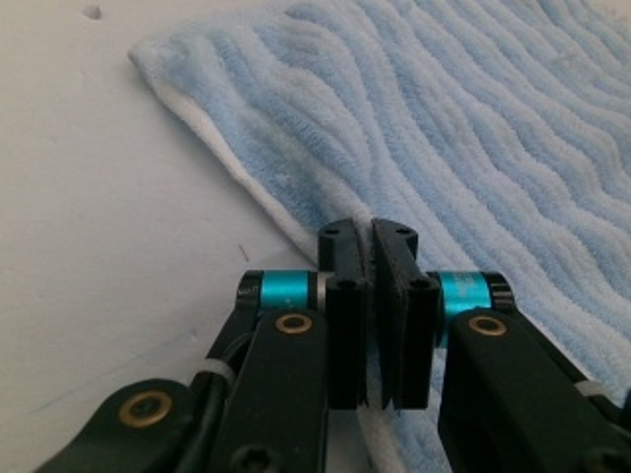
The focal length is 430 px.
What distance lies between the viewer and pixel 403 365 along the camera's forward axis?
8.1 centimetres

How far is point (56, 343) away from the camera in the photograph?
0.301 feet

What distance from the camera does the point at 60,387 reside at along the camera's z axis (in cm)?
8.8

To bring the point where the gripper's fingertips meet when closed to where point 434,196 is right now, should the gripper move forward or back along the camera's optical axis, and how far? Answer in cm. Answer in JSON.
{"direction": "forward", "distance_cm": 3.6}

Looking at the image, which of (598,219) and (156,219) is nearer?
(156,219)

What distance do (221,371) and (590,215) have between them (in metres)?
0.16

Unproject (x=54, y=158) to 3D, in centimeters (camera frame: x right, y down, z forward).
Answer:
(-7.0, -2.1, 11.5)

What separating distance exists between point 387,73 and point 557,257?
0.10m

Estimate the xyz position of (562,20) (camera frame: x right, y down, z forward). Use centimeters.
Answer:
(14.0, -12.2, 23.8)

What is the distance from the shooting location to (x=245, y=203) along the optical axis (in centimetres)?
10.6

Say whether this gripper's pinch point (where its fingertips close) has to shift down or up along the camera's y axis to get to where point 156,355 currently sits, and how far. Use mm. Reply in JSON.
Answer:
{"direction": "down", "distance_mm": 19}

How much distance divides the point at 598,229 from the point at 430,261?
0.272 ft

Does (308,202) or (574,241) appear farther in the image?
(574,241)

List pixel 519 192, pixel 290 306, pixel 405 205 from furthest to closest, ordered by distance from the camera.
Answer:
pixel 519 192 > pixel 405 205 > pixel 290 306

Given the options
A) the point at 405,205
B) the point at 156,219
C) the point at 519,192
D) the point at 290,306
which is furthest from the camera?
the point at 519,192

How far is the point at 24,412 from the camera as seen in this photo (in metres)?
0.08

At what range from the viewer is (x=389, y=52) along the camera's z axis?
0.18 m

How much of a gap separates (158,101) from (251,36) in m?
0.05

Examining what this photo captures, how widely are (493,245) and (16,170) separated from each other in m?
0.14

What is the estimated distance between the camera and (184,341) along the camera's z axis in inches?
3.89

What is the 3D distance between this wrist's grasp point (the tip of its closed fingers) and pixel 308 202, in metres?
0.02

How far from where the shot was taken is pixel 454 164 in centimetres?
16.3

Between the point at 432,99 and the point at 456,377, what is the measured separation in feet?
0.44

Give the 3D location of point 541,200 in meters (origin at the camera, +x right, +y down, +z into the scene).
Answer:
(0.087, -0.014, 0.163)

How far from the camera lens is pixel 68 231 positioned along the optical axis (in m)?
0.10

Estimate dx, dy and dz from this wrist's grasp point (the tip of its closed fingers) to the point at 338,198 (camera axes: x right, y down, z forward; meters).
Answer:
(-0.005, -0.018, 0.009)

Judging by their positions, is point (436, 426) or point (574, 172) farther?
point (574, 172)
